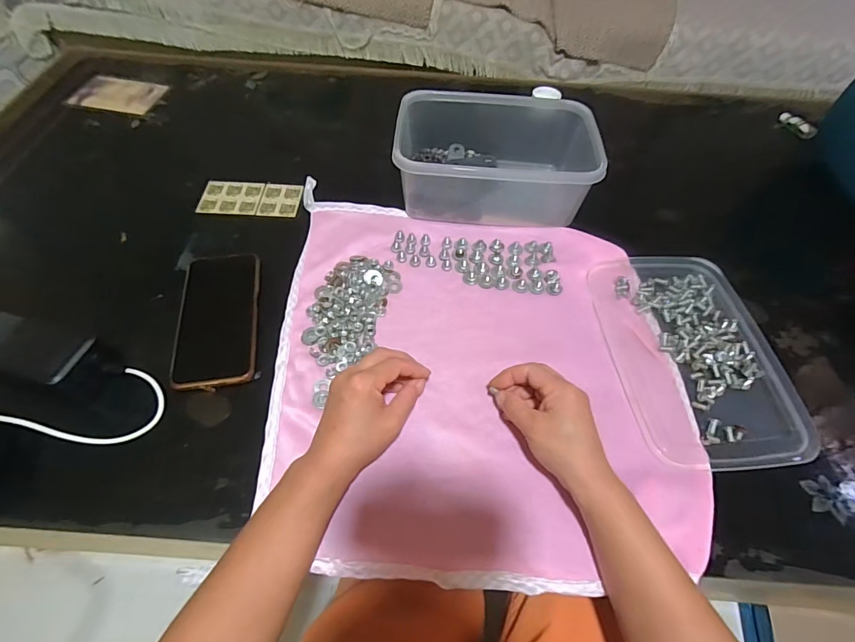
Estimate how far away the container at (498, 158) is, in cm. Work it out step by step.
Endpoints: (392, 153), (607, 167)
Physical size ≈ 28.3 cm
Size in the image = √((607 − 392)² + (167 − 153)²) = 215 px
Focal length ≈ 430 px
Depth = focal length × physical size ÷ size in the image = 430 × 28.3 ÷ 215 = 56.6 cm
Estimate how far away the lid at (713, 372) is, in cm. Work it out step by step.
Endpoints: (638, 256), (753, 470)
Physical size ≈ 25.5 cm
Size in the image = √((753 − 638)² + (470 − 256)²) = 243 px
Depth = focal length × physical size ÷ size in the image = 430 × 25.5 ÷ 243 = 45.1 cm
